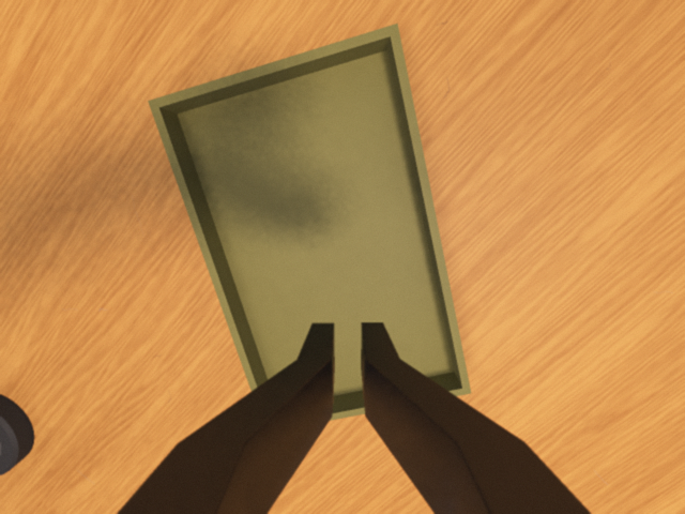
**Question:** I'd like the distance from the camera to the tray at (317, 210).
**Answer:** about 28.1 cm

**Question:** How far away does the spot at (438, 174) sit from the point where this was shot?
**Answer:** about 27.3 cm

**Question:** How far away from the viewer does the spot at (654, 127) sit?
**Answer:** about 25.8 cm

